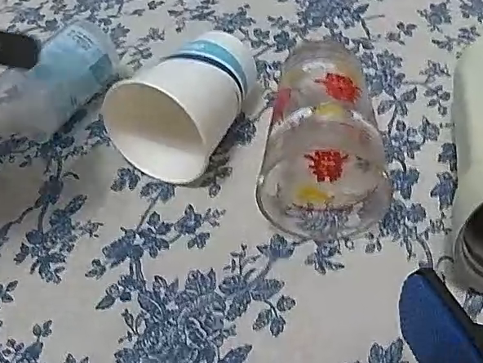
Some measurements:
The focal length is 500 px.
Query: To grasp the white paper cup at (172, 112), what opening width is needed? A rough figure will do.
Result: 6 centimetres
Query: Tell me the actual length of the white paper cup at (172, 112). A rough figure will do.
Result: 10 centimetres
